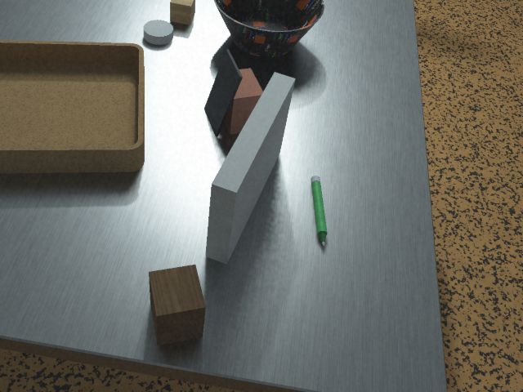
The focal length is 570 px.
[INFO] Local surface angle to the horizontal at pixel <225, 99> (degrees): 76
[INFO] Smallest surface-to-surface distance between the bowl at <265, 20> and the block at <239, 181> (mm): 165
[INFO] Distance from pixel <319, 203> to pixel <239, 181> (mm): 174
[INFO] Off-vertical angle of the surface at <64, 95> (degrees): 90
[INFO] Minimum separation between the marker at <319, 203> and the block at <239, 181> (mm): 52
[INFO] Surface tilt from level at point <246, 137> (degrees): 0
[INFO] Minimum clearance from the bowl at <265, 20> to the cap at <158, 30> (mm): 78
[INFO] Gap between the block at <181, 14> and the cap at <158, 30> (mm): 23
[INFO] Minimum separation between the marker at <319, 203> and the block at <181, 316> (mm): 164
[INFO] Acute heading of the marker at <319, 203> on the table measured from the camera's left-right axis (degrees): 88
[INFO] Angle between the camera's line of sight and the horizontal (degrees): 49
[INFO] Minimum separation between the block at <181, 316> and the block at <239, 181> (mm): 52
